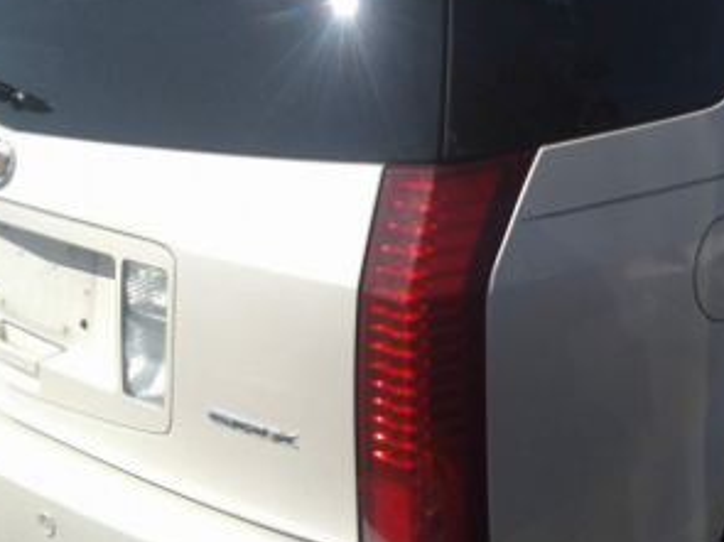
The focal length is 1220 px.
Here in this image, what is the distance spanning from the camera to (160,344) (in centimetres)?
196

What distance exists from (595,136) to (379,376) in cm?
51

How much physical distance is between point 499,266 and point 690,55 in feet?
2.09

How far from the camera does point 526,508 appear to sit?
71.1 inches

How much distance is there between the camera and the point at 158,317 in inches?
76.9

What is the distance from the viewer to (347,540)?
1798 millimetres

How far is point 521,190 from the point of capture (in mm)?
1746

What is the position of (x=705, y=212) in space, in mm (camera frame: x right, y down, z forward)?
(571, -99, 1976)

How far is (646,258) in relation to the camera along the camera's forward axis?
1.87m

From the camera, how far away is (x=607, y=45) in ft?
6.40

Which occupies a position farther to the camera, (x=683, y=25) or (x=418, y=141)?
(x=683, y=25)

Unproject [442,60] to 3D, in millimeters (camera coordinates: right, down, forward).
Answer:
(117, -304, 1754)

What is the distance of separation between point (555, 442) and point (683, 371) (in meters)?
0.29

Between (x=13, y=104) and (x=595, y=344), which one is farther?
(x=13, y=104)

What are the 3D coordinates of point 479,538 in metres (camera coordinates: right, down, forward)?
(0.17, 0.39, 1.78)

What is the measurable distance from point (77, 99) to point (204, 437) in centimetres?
61

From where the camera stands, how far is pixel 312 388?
5.81ft

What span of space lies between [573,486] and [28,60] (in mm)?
1210

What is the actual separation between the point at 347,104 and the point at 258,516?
2.09 ft

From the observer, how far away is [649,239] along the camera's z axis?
1.88 m
